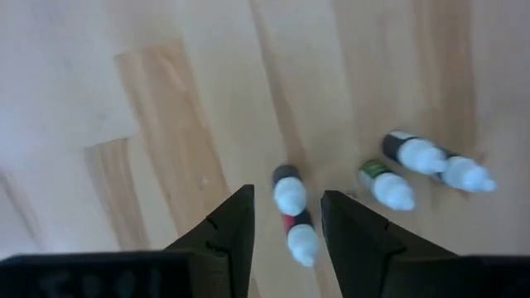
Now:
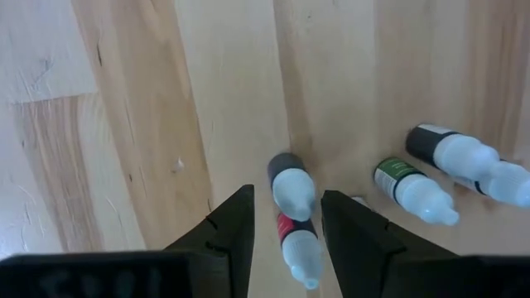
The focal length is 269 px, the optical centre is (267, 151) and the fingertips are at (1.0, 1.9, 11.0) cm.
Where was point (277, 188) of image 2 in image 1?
[278, 193]
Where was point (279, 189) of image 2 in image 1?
[279, 194]
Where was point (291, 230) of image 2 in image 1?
[293, 225]
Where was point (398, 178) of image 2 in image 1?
[373, 177]
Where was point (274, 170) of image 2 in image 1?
[275, 179]
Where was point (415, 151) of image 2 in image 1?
[387, 153]
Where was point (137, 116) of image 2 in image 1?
[170, 148]
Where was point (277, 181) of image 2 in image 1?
[277, 188]
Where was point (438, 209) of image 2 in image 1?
[400, 198]
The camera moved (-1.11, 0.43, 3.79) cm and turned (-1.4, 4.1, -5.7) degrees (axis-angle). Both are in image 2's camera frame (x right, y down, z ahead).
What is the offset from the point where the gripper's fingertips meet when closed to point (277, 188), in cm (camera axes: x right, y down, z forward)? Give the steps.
Same point in image 1: (278, 193)
Lens distortion: small
With the camera's turn undone = (278, 193) rotated by (1.4, -4.1, 5.7) degrees = (255, 186)
Shift in x = 255 − 277 = -22 px
Pixels from centre = 255 − 267 = -12 px
Depth = (focal length × move right − pixels from centre × move ahead) ÷ shift = (269 × (-1.11) − (-12) × 3.79) ÷ (-22) = (-298.59 − (-45.48)) ÷ (-22) = -253.11 ÷ (-22) = 11.5 cm
Right of the camera = (x − centre x) × depth ÷ focal length = (277 − 267) × 11.5 ÷ 269 = 0.4 cm
Down from the camera = (y − centre y) × depth ÷ focal length = (188 − 151) × 11.5 ÷ 269 = 1.6 cm
Offset = (right, down, depth) − fingertips = (0.4, 1.6, 11.5) − (1.0, 1.9, 11.0) = (-0.6, -0.3, 0.5) cm
Is that point where the fingertips would close? maybe
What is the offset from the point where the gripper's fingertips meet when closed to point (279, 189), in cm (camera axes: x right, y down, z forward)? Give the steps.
Same point in image 1: (279, 194)
Lens distortion: small
With the camera's turn undone = (279, 194) rotated by (1.4, -4.1, 5.7) degrees = (256, 187)
Shift in x = 256 − 279 = -23 px
Pixels from centre = 256 − 267 = -11 px
Depth = (focal length × move right − pixels from centre × move ahead) ÷ shift = (269 × (-1.11) − (-11) × 3.79) ÷ (-23) = (-298.59 − (-41.69)) ÷ (-23) = -256.9 ÷ (-23) = 11.2 cm
Right of the camera = (x − centre x) × depth ÷ focal length = (279 − 267) × 11.2 ÷ 269 = 0.5 cm
Down from the camera = (y − centre y) × depth ÷ focal length = (189 − 151) × 11.2 ÷ 269 = 1.6 cm
Offset = (right, down, depth) − fingertips = (0.5, 1.6, 11.2) − (1.0, 1.9, 11.0) = (-0.5, -0.3, 0.2) cm
Is that point where the fingertips would close? yes
